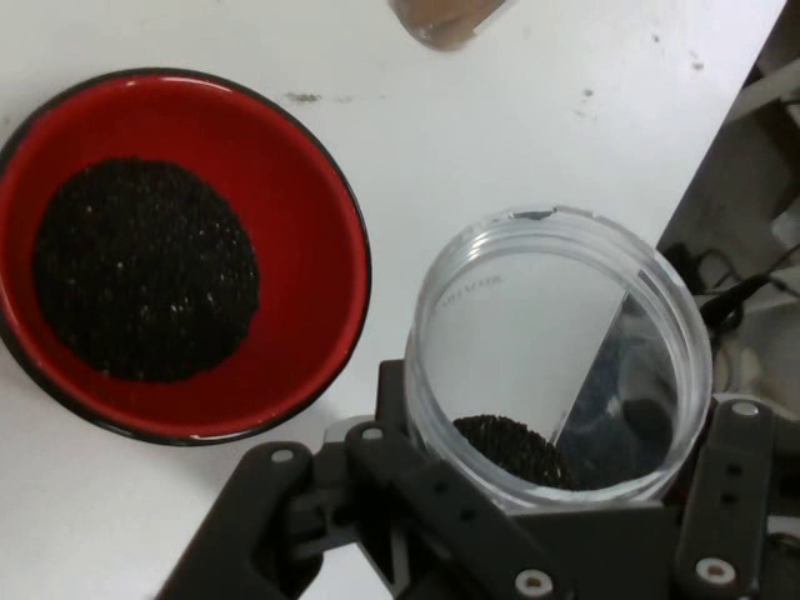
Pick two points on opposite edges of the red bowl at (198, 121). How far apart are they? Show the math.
Physical size ≈ 15.2 cm
Edges: (185, 71), (185, 444)
Apparent size = 444 - 71 = 373 px
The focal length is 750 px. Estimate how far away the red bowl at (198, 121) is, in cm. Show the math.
Distance from the camera = focal length × physical size / apparent size = 750 × 15.2 / 373 = 30.6 cm
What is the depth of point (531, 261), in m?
0.202
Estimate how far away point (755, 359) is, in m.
1.348
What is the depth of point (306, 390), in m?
0.311
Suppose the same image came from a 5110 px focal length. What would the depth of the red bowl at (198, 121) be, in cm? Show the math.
Distance from the camera = focal length × physical size / apparent size = 5110 × 15.2 / 373 = 208.2 cm
